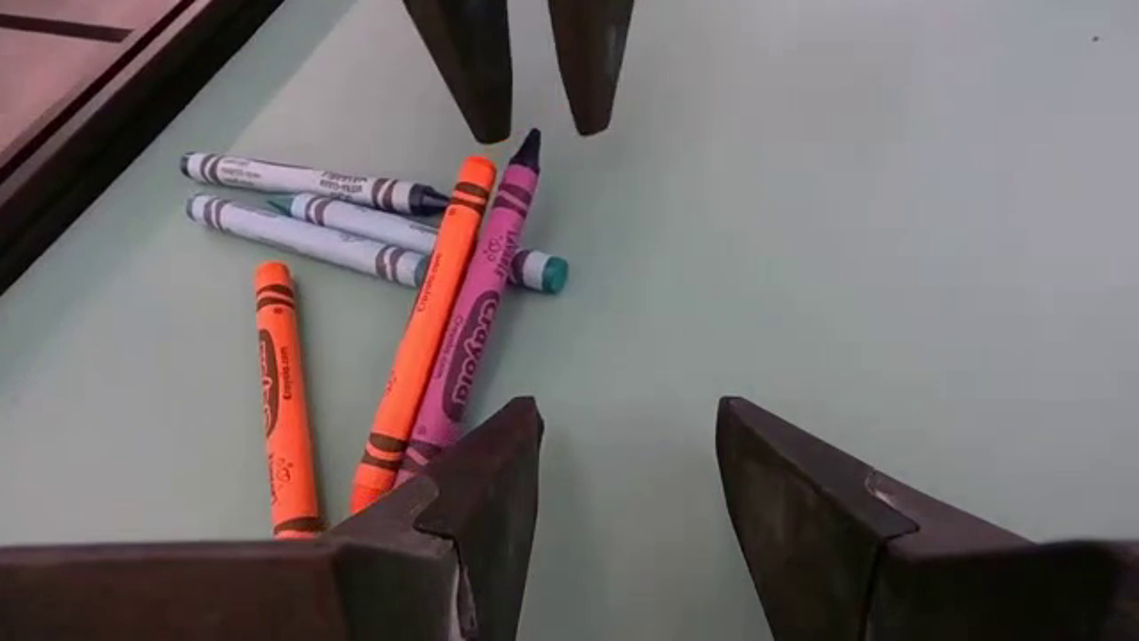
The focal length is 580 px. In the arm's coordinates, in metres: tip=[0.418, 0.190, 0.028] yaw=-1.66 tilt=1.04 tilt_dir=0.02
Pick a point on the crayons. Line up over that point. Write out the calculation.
Crayons: pixel (419, 305)
Where the gripper would land: (634, 456)
Error right in the picture: about -0.045 m
Error up in the picture: about 0.030 m
Picture right, in the arm's axes = (cos(yaw), sin(yaw)) = (cos(-1.66), sin(-1.66)) = (-0.089, -0.996)
Picture up, in the arm's axes = (-sin(yaw), cos(yaw)) = (0.996, -0.089)
Move = error right * picture right + error up * picture up = -0.045 * (-0.089, -0.996) + 0.030 * (0.996, -0.089) = (0.034, 0.042) m
New position = tip + move = (0.418, 0.190) + (0.034, 0.042) = (0.452, 0.232) m
Length of the move = sqrt(0.034^2 + 0.042^2) = 0.054 m
Already lined up (within 0.02 m)? 0.054 >= 0.02, so no
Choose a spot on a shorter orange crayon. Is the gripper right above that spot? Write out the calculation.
Shorter orange crayon: pixel (278, 401)
Where the gripper would land: (634, 456)
Error right in the picture: about -0.077 m
Error up in the picture: about 0.012 m
Picture right, in the arm's axes = (cos(yaw), sin(yaw)) = (cos(-1.66), sin(-1.66)) = (-0.089, -0.996)
Picture up, in the arm's axes = (-sin(yaw), cos(yaw)) = (0.996, -0.089)
Move = error right * picture right + error up * picture up = -0.077 * (-0.089, -0.996) + 0.012 * (0.996, -0.089) = (0.019, 0.076) m
New position = tip + move = (0.418, 0.190) + (0.019, 0.076) = (0.437, 0.266) m
Length of the move = sqrt(0.019^2 + 0.076^2) = 0.078 m
Lined up (within 0.02 m)? 0.078 >= 0.02, so no
